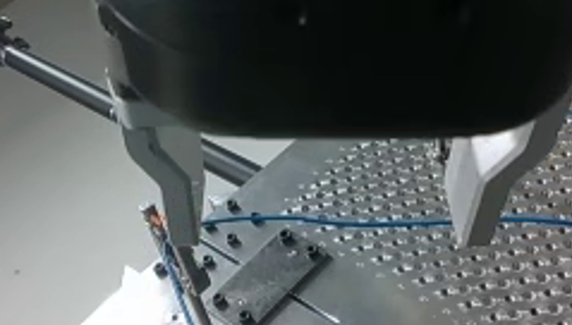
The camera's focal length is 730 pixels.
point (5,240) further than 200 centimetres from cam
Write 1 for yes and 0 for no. 0
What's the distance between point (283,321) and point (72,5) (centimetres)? 227.2 centimetres.
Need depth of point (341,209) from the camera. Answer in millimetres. 634 millimetres.
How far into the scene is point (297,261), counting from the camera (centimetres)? 59.1 centimetres.
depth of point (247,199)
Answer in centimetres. 66.3 centimetres.
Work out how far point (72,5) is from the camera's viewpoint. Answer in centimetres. 258.7 centimetres.
